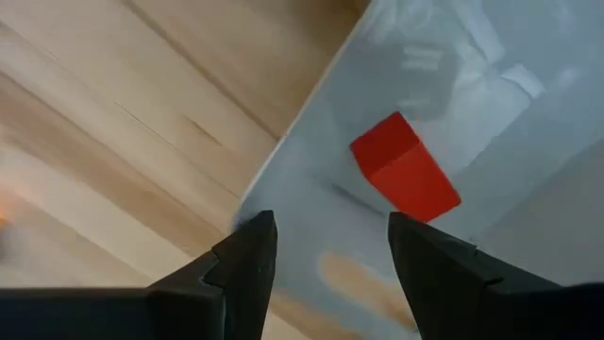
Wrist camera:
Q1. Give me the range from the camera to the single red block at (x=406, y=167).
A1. The depth at the single red block at (x=406, y=167) is 0.136 metres.

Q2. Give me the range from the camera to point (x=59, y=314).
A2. The depth at point (x=59, y=314) is 0.036 metres.

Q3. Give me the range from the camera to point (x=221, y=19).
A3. The depth at point (x=221, y=19) is 0.142 metres.

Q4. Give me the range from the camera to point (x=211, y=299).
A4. The depth at point (x=211, y=299) is 0.055 metres.

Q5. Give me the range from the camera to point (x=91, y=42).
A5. The depth at point (x=91, y=42) is 0.153 metres.

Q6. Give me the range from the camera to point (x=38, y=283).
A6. The depth at point (x=38, y=283) is 0.245 metres.

